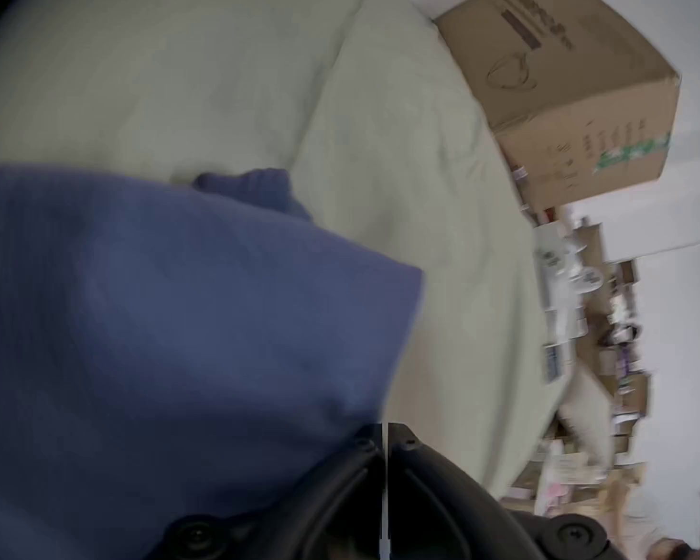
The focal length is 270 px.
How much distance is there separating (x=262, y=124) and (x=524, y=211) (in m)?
0.622

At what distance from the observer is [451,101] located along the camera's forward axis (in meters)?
0.342

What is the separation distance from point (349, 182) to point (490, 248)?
224 mm

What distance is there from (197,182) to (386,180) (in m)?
0.120

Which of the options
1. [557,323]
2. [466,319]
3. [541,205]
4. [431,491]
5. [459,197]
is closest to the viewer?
[431,491]

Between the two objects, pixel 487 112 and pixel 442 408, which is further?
pixel 487 112

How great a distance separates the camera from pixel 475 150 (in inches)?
13.91

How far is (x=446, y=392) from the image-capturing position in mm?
178

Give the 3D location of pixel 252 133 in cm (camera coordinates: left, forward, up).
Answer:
(4.7, 11.2, 6.9)

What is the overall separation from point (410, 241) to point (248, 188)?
112 millimetres

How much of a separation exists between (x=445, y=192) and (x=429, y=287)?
0.106 meters

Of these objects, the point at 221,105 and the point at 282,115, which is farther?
the point at 282,115

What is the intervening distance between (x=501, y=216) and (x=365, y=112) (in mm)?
294

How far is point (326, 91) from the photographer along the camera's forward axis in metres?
0.152

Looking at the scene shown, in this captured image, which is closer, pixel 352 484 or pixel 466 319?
pixel 352 484

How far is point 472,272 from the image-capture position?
244 mm

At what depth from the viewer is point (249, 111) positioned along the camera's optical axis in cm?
11.3

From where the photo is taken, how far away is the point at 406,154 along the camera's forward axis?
0.200 metres

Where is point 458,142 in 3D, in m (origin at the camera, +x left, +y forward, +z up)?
(-0.131, 0.302, 0.179)

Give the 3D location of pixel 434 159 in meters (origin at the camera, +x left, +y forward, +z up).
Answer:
(-0.077, 0.236, 0.117)

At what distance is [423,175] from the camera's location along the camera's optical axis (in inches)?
8.31

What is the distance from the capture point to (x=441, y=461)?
66 mm

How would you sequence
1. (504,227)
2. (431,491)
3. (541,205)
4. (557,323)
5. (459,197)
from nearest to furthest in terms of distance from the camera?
(431,491)
(459,197)
(504,227)
(557,323)
(541,205)
